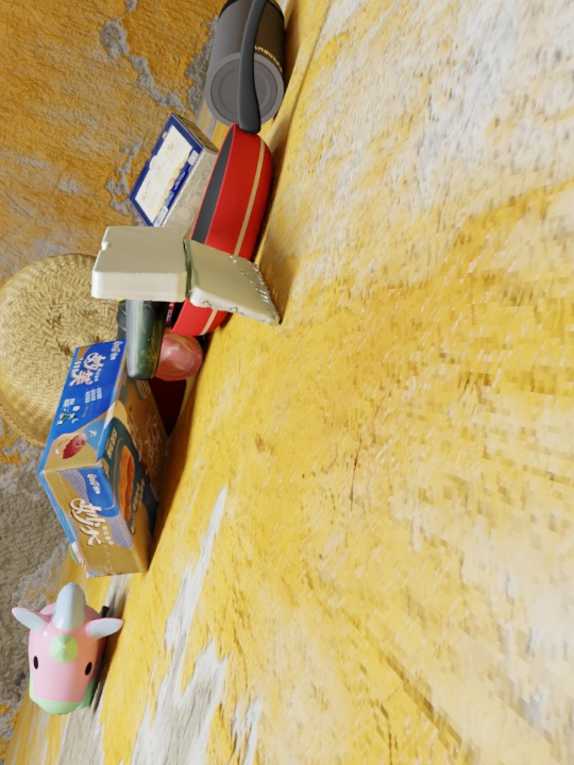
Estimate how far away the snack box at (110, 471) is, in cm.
102.1
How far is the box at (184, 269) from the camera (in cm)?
74.7
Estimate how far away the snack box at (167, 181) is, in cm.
135.4
